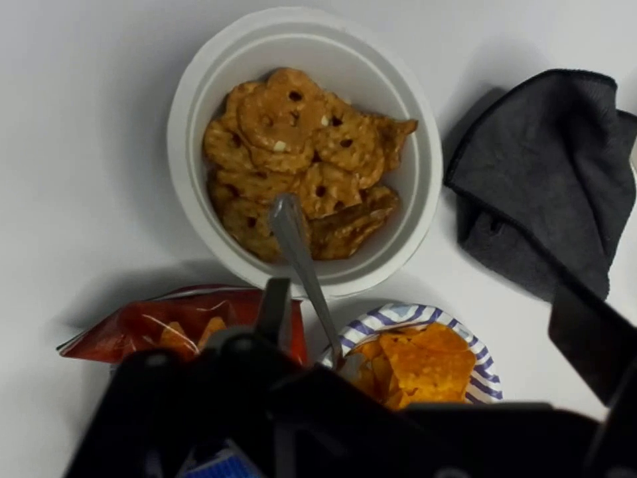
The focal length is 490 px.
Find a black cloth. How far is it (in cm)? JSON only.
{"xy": [538, 174], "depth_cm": 35.7}
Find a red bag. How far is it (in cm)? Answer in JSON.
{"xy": [166, 320], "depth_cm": 23.7}
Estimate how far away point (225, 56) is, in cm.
24.6
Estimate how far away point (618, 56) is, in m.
0.447
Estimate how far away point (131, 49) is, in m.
0.275
